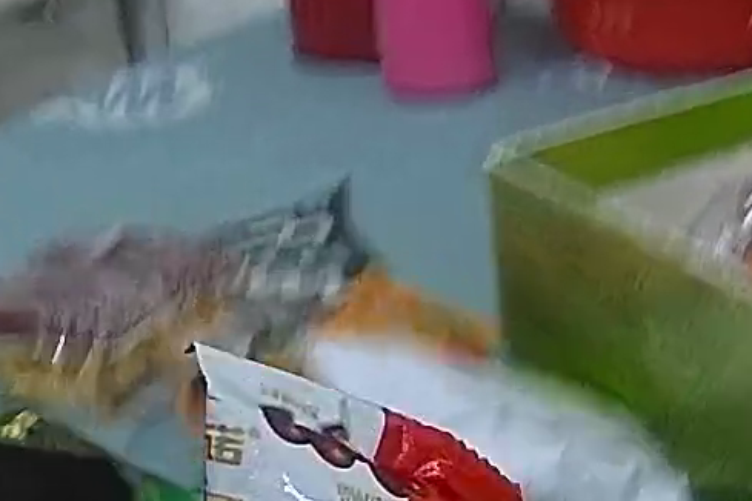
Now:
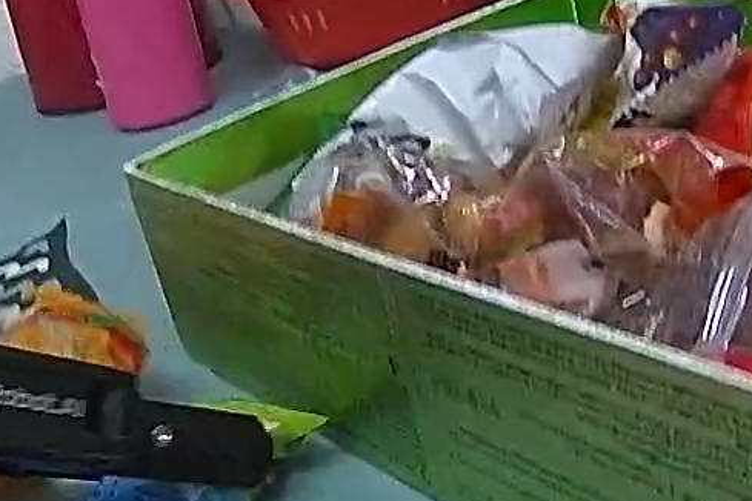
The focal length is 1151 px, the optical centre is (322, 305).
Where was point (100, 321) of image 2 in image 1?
[435, 311]
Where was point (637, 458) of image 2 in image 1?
out of view
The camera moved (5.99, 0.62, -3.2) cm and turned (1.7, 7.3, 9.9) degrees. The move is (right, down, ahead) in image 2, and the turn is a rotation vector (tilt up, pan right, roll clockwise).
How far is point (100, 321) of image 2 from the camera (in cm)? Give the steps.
In image 1: (435, 311)
Lens distortion: small
With the camera's turn undone = (435, 311) rotated by (-1.7, -7.3, -9.9) degrees = (291, 338)
Parallax in x = 291 − 100 = 191 px
Pixels from centre = 291 − 322 = -31 px
Depth = (focal length × move right − pixels from centre × move ahead) / parallax = (1151 × 5.99 − (-31) × (-3.2)) / 191 = (6894.49 − 99.2) / 191 = 6795.29 / 191 = 35.6 cm
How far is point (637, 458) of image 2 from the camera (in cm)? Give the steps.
In image 1: out of view, so can't triangulate
Depth ≈ 20.4 cm
